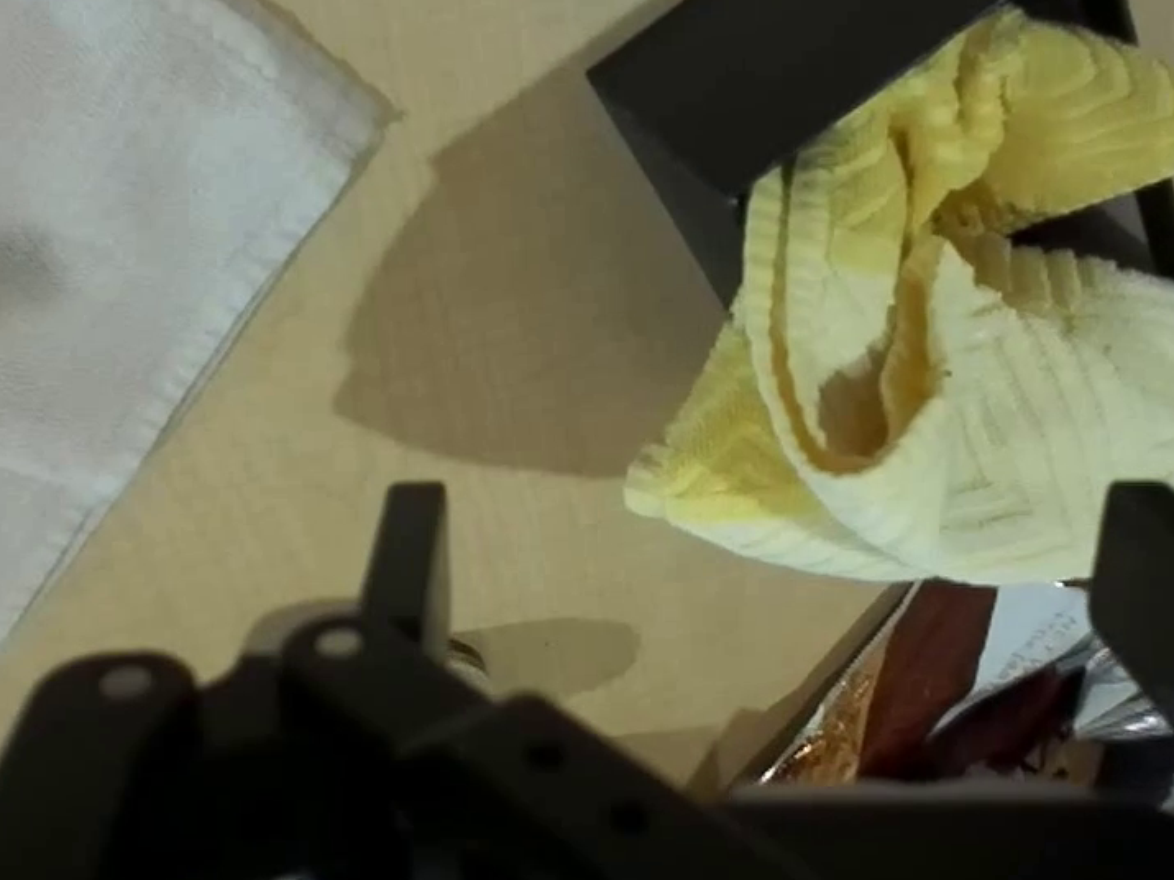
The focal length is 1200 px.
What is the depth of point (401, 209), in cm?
40.7
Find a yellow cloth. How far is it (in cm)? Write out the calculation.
Position in the image: (958, 375)
Edge pixels: (906, 74), (968, 580)
Span in the image = sqrt((968 - 906)^2 + (580 - 74)^2) = 510 px
True span ≈ 13.5 cm
Distance from the camera = focal length * true span / span in the image = 1200 * 13.5 / 510 = 31.8 cm
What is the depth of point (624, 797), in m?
0.087
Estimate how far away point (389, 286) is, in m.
0.421
